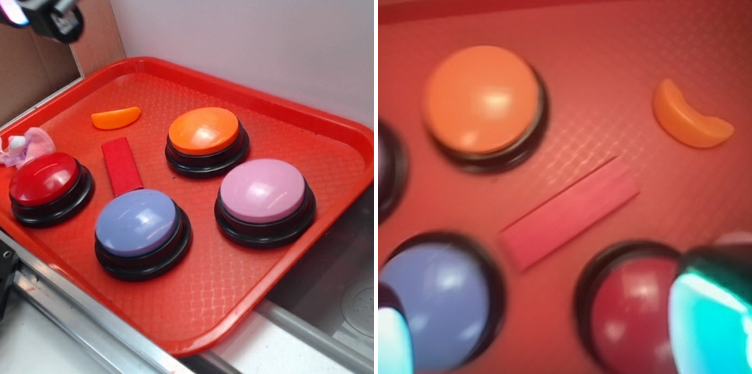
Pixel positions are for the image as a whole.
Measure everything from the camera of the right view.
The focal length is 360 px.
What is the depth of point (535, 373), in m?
0.224
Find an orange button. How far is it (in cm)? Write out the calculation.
Pixel: (483, 101)
Edge pixels: (441, 144), (524, 61)
Span in the image = √((524 - 441)² + (144 - 61)²) = 117 px
Real span ≈ 7.5 cm
Distance = focal length · real span / span in the image = 360 · 7.5 / 117 = 23.1 cm
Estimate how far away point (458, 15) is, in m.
0.278
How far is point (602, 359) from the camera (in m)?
0.198
